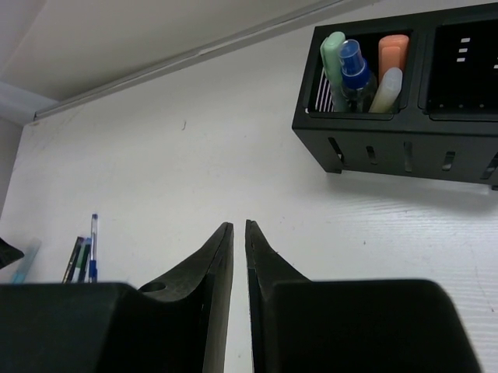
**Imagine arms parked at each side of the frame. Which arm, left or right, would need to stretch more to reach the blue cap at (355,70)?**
left

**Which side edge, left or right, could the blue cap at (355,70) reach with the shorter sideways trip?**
right

